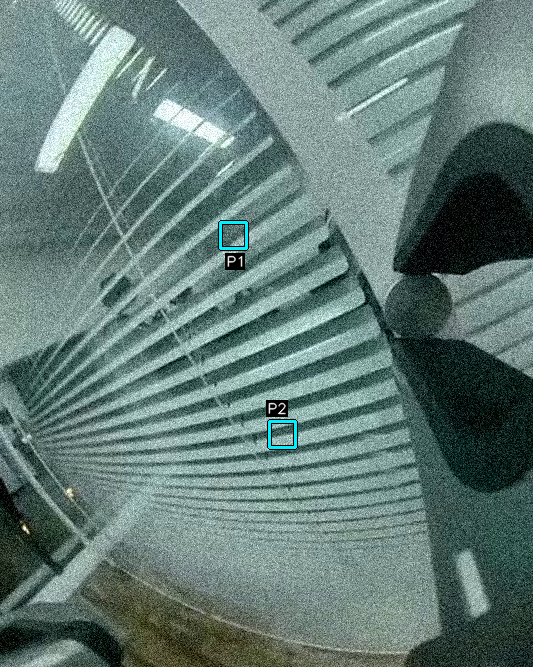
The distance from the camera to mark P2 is 22.8 centimetres.
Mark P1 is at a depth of 17.3 centimetres.
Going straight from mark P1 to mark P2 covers 17.7 centimetres.
